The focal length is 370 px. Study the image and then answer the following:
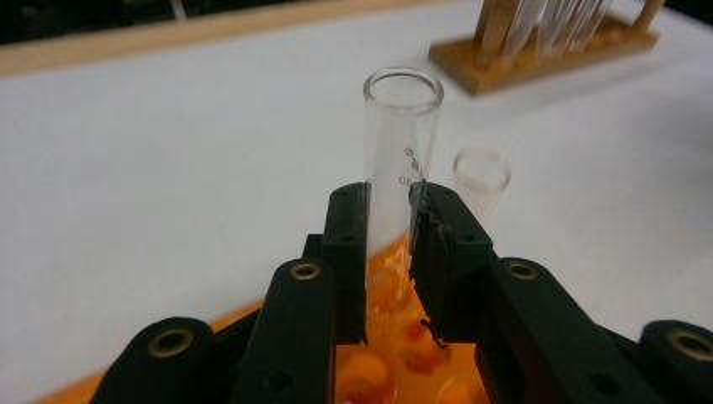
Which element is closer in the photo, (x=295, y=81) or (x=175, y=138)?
(x=175, y=138)

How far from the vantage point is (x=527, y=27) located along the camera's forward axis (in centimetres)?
28.4

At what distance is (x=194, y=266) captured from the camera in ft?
0.603

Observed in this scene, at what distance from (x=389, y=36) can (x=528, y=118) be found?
0.161m

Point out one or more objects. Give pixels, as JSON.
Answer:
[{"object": "uncapped clear test tube", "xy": [402, 147]}]

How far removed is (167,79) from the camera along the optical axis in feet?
0.944

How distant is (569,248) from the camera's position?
0.206m

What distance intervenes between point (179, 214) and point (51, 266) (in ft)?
0.205

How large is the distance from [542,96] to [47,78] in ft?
1.299

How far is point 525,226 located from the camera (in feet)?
0.704

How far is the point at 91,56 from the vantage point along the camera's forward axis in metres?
0.338

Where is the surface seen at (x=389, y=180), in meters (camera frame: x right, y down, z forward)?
(0.006, -0.004, 0.071)

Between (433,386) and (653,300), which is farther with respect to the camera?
(653,300)

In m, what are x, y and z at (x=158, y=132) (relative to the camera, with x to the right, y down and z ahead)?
(-0.135, -0.048, 0.247)

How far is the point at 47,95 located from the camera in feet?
0.870

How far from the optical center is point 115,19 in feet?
4.533

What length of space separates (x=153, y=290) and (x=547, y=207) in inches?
8.86

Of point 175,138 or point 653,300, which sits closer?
point 653,300
